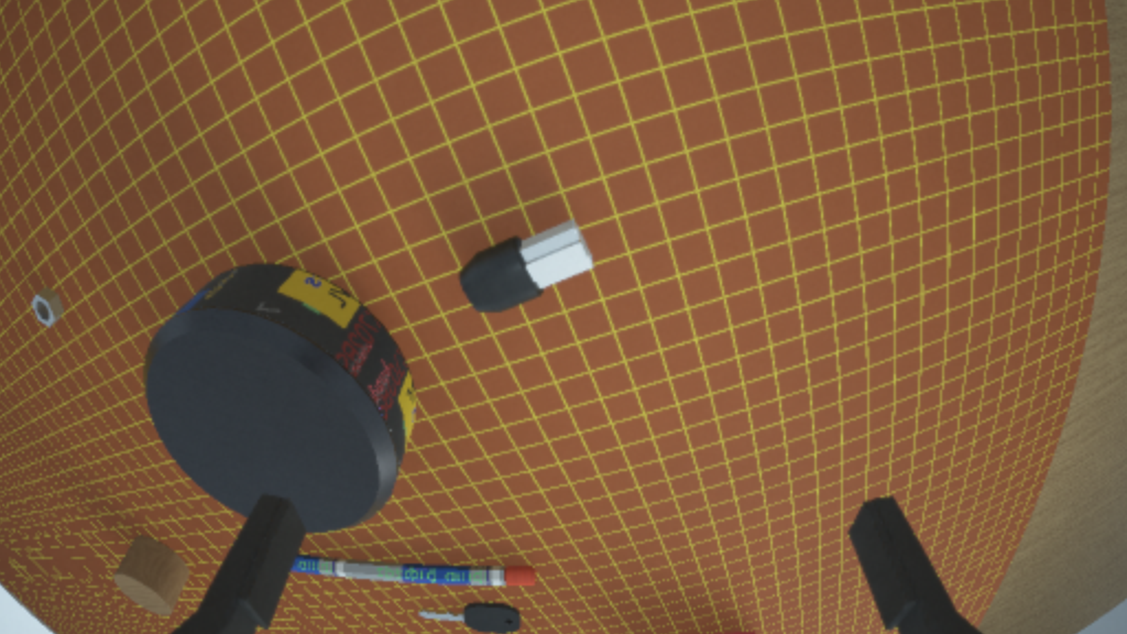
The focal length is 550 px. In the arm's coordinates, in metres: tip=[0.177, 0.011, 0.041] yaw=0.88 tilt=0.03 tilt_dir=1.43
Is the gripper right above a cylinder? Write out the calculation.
Cylinder: at (152, 575)
Going straight down, the gripper lands at: (570, 319)
Error right in the picture ~ -0.218 m
Error up in the picture ~ -0.140 m
Picture right, in the arm's axes = (cos(yaw), sin(yaw)) = (cos(0.88), sin(0.88)) = (0.637, 0.771)
Picture up, in the arm's axes = (-sin(yaw), cos(yaw)) = (-0.771, 0.637)
Move = error right * picture right + error up * picture up = -0.218 * (0.637, 0.771) + (-0.140) * (-0.771, 0.637) = (-0.031, -0.257) m
Goal = tip + move = (0.177, 0.011) + (-0.031, -0.257) = (0.146, -0.246) m
Distance to move = sqrt((-0.031)**2 + (-0.257)**2) = 0.259 m
Lined up (within 0.02 m)? 0.259 >= 0.02, so no
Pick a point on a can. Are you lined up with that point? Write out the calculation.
Can: at (282, 395)
Going straight down, the gripper lands at: (570, 319)
Error right in the picture ~ -0.073 m
Error up in the picture ~ -0.001 m
Picture right, in the arm's axes = (cos(yaw), sin(yaw)) = (cos(0.88), sin(0.88)) = (0.637, 0.771)
Picture up, in the arm's axes = (-sin(yaw), cos(yaw)) = (-0.771, 0.637)
Move = error right * picture right + error up * picture up = -0.073 * (0.637, 0.771) + (-0.001) * (-0.771, 0.637) = (-0.046, -0.057) m
Goal = tip + move = (0.177, 0.011) + (-0.046, -0.057) = (0.131, -0.046) m
Distance to move = sqrt((-0.046)**2 + (-0.057)**2) = 0.073 m
Lined up (within 0.02 m)? 0.073 >= 0.02, so no
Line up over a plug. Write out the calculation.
Plug: at (522, 267)
Going straight down, the gripper lands at: (570, 319)
Error right in the picture ~ -0.011 m
Error up in the picture ~ 0.023 m
Picture right, in the arm's axes = (cos(yaw), sin(yaw)) = (cos(0.88), sin(0.88)) = (0.637, 0.771)
Picture up, in the arm's axes = (-sin(yaw), cos(yaw)) = (-0.771, 0.637)
Move = error right * picture right + error up * picture up = -0.011 * (0.637, 0.771) + 0.023 * (-0.771, 0.637) = (-0.025, 0.006) m
Goal = tip + move = (0.177, 0.011) + (-0.025, 0.006) = (0.152, 0.017) m
Distance to move = sqrt((-0.025)**2 + 0.006**2) = 0.026 m
Lined up to begin with (within 0.02 m)? 0.026 >= 0.02, so no
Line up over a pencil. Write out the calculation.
Pencil: at (417, 571)
Going straight down, the gripper lands at: (570, 319)
Error right in the picture ~ -0.065 m
Error up in the picture ~ -0.120 m
Picture right, in the arm's axes = (cos(yaw), sin(yaw)) = (cos(0.88), sin(0.88)) = (0.637, 0.771)
Picture up, in the arm's axes = (-sin(yaw), cos(yaw)) = (-0.771, 0.637)
Move = error right * picture right + error up * picture up = -0.065 * (0.637, 0.771) + (-0.120) * (-0.771, 0.637) = (0.051, -0.127) m
Goal = tip + move = (0.177, 0.011) + (0.051, -0.127) = (0.228, -0.116) m
Distance to move = sqrt(0.051**2 + (-0.127)**2) = 0.137 m
Lined up to begin with (within 0.02 m)? 0.137 >= 0.02, so no
